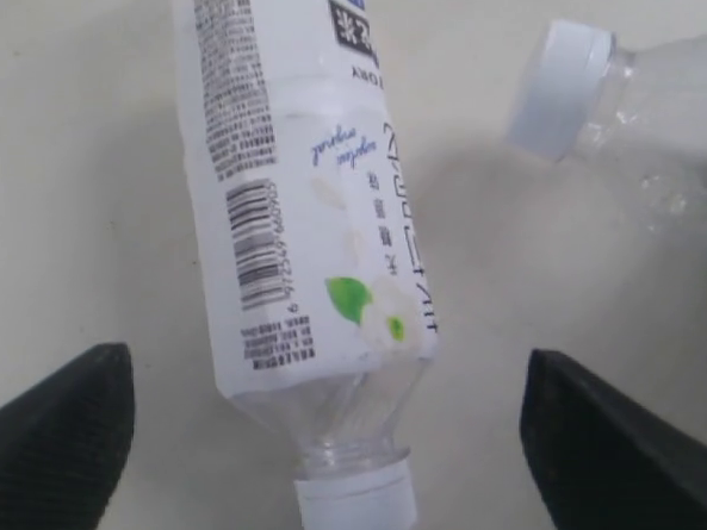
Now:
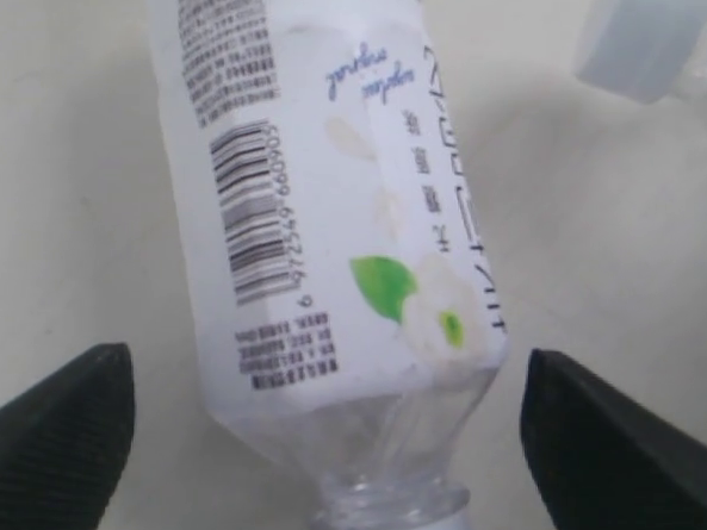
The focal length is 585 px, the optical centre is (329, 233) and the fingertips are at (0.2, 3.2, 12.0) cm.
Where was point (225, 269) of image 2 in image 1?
[235, 284]
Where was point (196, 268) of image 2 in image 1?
[211, 283]
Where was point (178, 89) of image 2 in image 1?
[201, 151]
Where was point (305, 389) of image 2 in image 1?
[291, 369]
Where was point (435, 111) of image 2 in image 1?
[391, 171]
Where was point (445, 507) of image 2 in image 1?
[390, 458]
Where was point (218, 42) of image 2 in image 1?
[234, 121]
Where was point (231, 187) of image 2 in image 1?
[241, 225]
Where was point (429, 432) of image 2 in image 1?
[379, 403]
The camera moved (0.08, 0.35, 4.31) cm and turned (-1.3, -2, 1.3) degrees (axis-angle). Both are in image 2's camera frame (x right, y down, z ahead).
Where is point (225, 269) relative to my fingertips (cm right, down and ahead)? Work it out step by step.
Same point in image 1: (235, 284)
Lens distortion: small
Corrected for the turn = (235, 284) rotated by (1.3, 2, -1.3) degrees = (257, 272)
Disparity in x = 257 − 225 = 32 px
Pixels from centre = 257 − 329 = -72 px
Depth = (focal length × move right − pixels from centre × move ahead) / disparity = (585 × 0.08 − (-72) × 4.31) / 32 = (46.8 − (-310.32)) / 32 = 357.12 / 32 = 11.2 cm
Right of the camera = (x − centre x) × depth / focal length = (225 − 329) × 11.2 / 585 = -2.0 cm
Down from the camera = (y − centre y) × depth / focal length = (269 − 233) × 11.2 / 585 = 0.7 cm
From the fingertips = (right, down, depth) − fingertips = (-2.0, 0.7, 11.2) − (0.2, 3.2, 12.0) = (-2.2, -2.5, -0.8) cm
Between the fingers? no
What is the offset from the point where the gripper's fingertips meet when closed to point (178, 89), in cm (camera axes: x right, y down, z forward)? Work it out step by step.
Same point in image 1: (201, 151)
Lens distortion: small
Corrected for the turn = (201, 151) rotated by (1.3, 2, -1.3) degrees = (220, 141)
Disparity in y = 141 − 89 = 52 px
Pixels from centre = 141 − 233 = -92 px
Depth = (focal length × move down − pixels from centre × move ahead) / disparity = (585 × 0.35 − (-92) × 4.31) / 52 = (204.75 − (-396.52)) / 52 = 601.27 / 52 = 11.6 cm
Right of the camera = (x − centre x) × depth / focal length = (178 − 329) × 11.6 / 585 = -3.0 cm
Down from the camera = (y − centre y) × depth / focal length = (89 − 233) × 11.6 / 585 = -2.9 cm
From the fingertips = (right, down, depth) − fingertips = (-3.0, -2.9, 11.6) − (0.2, 3.2, 12.0) = (-3.2, -6.1, -0.4) cm
Between the fingers? no
